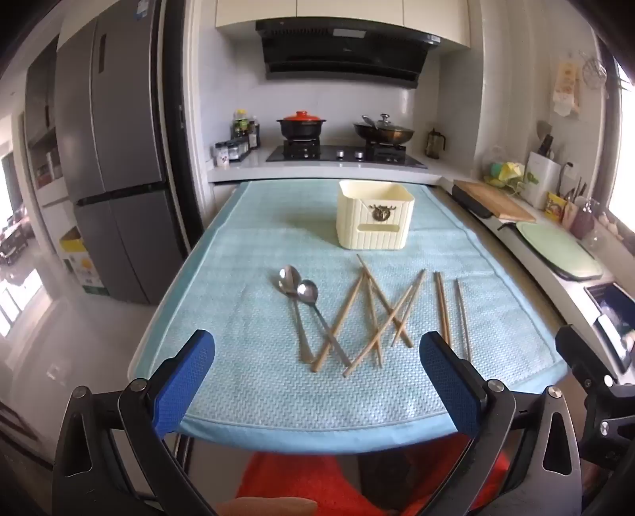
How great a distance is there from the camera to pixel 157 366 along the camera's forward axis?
0.298 metres

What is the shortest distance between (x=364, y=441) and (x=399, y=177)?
0.979 meters

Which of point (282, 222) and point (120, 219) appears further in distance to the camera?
point (120, 219)

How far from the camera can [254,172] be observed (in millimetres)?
952

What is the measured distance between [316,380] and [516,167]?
1.169 m

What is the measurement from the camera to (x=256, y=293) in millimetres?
445

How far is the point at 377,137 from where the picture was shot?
1.059m

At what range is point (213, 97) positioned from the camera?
87.9cm

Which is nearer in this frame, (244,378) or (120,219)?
(244,378)

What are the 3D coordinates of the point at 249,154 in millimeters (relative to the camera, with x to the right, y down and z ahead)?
(-353, -582, 1189)

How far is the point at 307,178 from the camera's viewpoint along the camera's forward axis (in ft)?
3.188

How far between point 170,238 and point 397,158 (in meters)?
1.205

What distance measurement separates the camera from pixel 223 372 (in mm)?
308

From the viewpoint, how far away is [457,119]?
103.9 centimetres

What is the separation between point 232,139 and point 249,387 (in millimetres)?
1187

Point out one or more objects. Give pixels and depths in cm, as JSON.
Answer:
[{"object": "light blue towel", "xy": [246, 246], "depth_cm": 57.4}, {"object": "wok", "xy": [383, 132], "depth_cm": 102.1}, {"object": "wooden board", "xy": [494, 200], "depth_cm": 68.9}, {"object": "red-lidded pot", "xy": [301, 124], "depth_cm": 104.5}, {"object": "cream ribbed holder box", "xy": [374, 216], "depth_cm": 51.2}, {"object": "grey fridge", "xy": [118, 158], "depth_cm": 79.8}]

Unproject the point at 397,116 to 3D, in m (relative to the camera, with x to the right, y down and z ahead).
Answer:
(0.520, -0.933, 1.295)

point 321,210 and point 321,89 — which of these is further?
point 321,89
